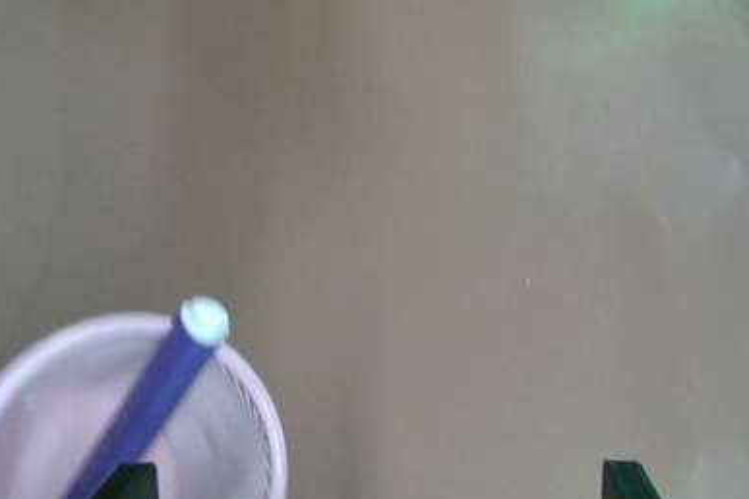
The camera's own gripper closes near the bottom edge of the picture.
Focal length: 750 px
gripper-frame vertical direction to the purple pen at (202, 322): up
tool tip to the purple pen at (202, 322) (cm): 6
